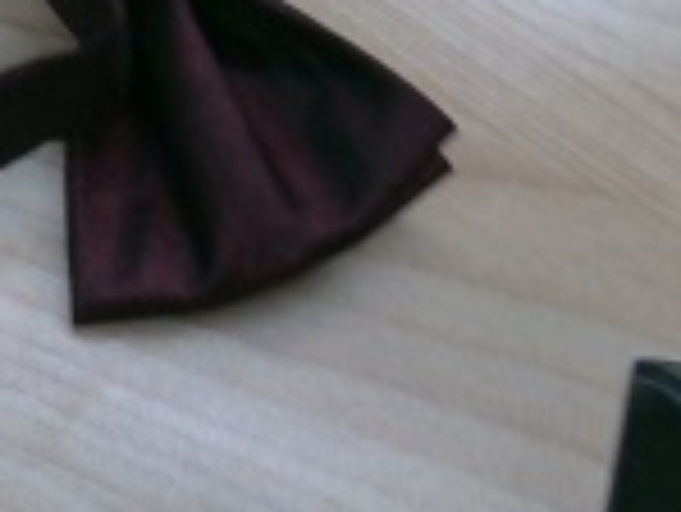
In three-dimensional space, how far apart are the spot at column 505, row 61 and the spot at column 249, row 38, in mm? Return JSON. -> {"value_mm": 51}
How far does the camera sit from the spot at column 454, row 230, in mm? Return JSON. -> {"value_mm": 168}
Determine whether the spot at column 249, row 38 is positioned at a distance of less than 300 millimeters from the camera. Return JSON. -> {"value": true}
Is the spot at column 116, row 432 nearer to the camera than the spot at column 505, row 61, or the other way round? Return JSON. -> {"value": "spot at column 116, row 432"}
How far from the camera would you say the spot at column 674, row 317 is, in mm? Return JSON. -> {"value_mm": 173}
distance camera the spot at column 477, row 153
In mm, please. Return JSON. -> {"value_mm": 175}
